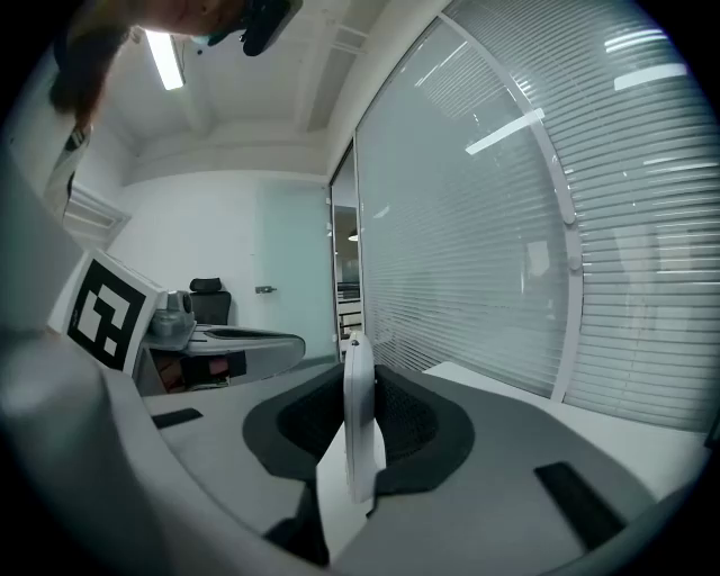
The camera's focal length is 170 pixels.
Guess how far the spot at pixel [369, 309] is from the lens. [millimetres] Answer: 1172 millimetres, roughly.
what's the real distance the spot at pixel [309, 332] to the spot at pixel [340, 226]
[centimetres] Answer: Estimated: 141.2 centimetres.
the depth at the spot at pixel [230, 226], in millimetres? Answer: I'd say 1649 millimetres.
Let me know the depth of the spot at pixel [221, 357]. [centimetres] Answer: Close to 8.7 centimetres.
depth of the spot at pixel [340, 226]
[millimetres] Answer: It's about 2164 millimetres away.
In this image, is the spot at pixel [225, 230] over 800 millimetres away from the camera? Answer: yes
